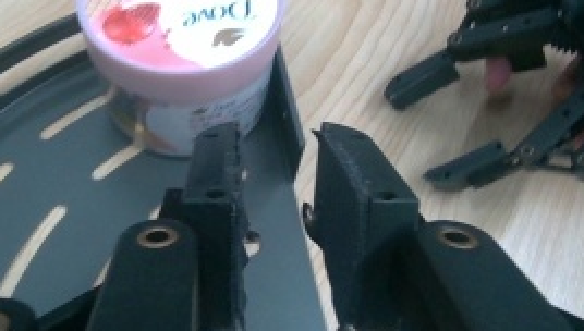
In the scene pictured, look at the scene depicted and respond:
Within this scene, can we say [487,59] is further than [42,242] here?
Yes

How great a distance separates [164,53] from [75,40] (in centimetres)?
11.9

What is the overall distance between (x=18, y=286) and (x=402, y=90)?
0.725 ft

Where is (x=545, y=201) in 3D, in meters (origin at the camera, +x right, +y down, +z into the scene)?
(0.137, 0.019, 0.275)

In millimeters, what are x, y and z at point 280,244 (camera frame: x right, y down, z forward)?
(-7, 39, 235)

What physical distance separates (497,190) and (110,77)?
0.212m

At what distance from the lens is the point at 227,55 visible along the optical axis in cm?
20.1

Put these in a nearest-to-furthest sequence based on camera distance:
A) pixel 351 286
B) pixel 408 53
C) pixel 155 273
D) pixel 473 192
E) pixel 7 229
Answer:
pixel 155 273 → pixel 351 286 → pixel 7 229 → pixel 473 192 → pixel 408 53

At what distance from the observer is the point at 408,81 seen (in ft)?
0.889

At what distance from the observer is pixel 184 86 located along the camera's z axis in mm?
199

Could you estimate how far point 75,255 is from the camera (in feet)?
0.708

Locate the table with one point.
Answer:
(447, 7)

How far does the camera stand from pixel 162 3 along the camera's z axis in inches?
8.23

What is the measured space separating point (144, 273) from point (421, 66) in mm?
235

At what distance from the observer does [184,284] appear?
6.3cm

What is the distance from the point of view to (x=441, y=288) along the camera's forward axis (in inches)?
2.65

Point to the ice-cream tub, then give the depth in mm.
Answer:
[177, 27], 204 mm

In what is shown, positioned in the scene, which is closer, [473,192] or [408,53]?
[473,192]

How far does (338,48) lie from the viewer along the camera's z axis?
12.27 inches
